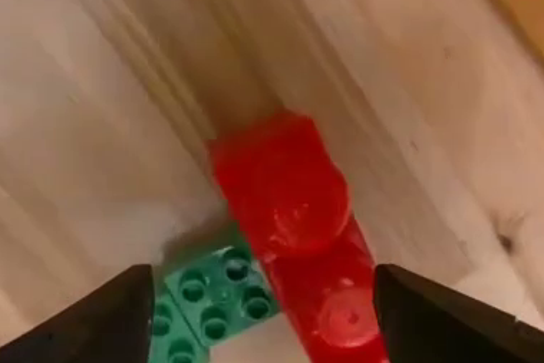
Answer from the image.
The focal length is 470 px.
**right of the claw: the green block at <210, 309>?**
no

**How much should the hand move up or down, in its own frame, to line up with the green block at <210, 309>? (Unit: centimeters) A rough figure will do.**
down: 3 cm

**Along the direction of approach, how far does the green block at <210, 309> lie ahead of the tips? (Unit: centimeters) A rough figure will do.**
4 cm

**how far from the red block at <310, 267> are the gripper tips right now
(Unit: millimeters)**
24 mm

